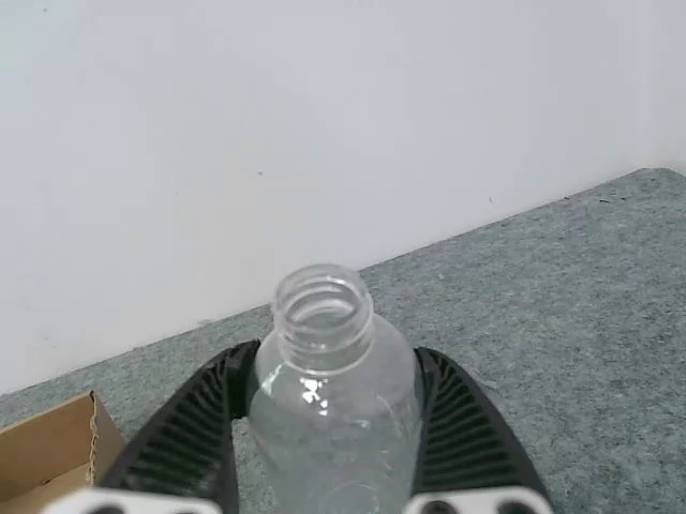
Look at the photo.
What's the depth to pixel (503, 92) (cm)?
48.6 centimeters
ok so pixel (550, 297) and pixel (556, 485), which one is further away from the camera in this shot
pixel (550, 297)
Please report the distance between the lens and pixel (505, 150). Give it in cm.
51.4 centimeters
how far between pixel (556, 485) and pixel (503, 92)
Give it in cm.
37.0 centimeters
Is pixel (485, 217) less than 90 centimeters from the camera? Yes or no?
yes
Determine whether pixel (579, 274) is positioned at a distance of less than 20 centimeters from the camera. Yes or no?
no
